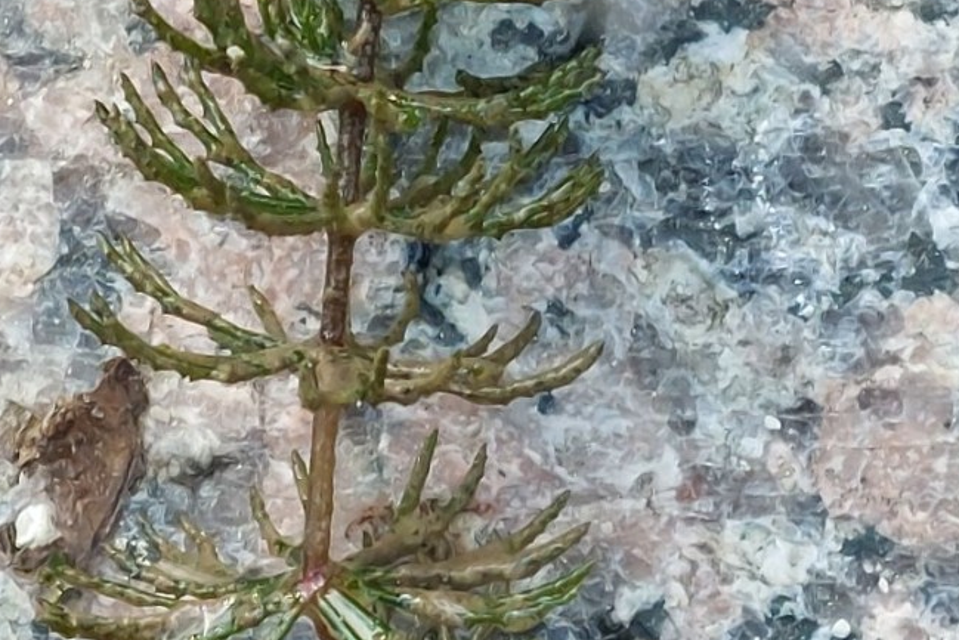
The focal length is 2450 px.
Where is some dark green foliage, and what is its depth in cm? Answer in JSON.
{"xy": [417, 127], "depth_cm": 15.1}
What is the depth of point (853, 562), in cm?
15.6
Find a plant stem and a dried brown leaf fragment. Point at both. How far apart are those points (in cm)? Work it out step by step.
Plant stem: pixel (328, 421), depth: about 14.5 cm
Dried brown leaf fragment: pixel (77, 464), depth: about 16.2 cm
Offset in the image plane: about 1.9 cm
Depth offset = 16.2 - 14.5 = 1.7 cm
Total distance = sqrt(offset in the image plane^2 + depth offset^2) = sqrt(1.9^2 + 1.7^2) = 2.5 cm
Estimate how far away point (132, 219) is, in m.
0.16
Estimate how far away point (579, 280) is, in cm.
15.7
